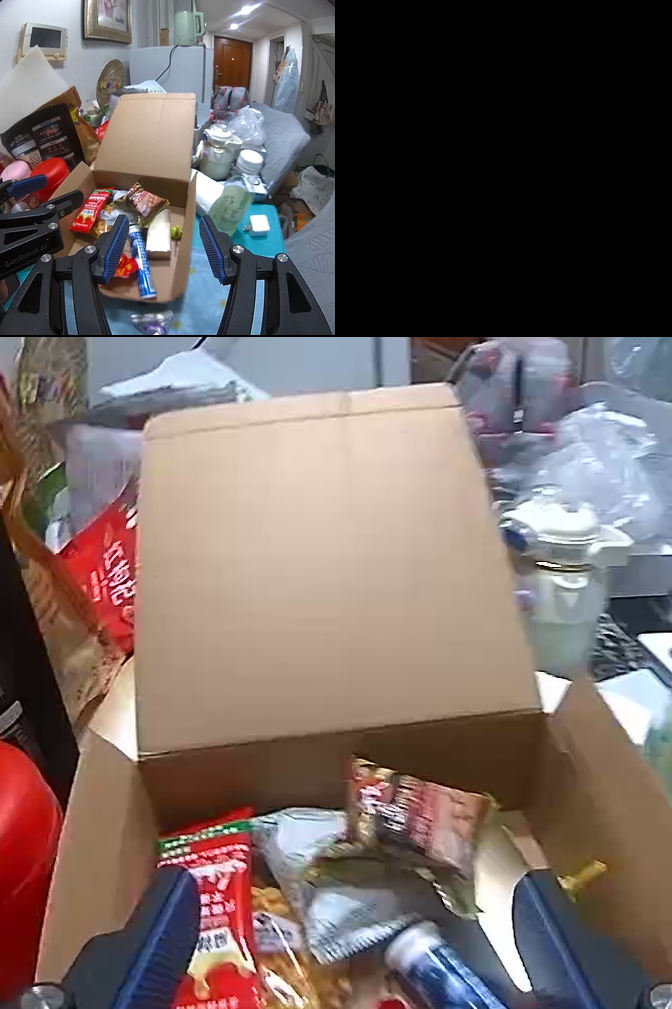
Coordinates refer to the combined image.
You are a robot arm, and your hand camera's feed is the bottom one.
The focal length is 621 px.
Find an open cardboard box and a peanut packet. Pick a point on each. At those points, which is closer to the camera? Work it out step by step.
Open cardboard box: pixel (333, 599), depth ≈ 35.1 cm
Peanut packet: pixel (419, 815), depth ≈ 28.6 cm
Compare the depths: 28.6 < 35.1
Closer: peanut packet
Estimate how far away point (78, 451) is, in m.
0.455
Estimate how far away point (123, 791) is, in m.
0.298
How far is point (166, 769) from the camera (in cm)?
32.6
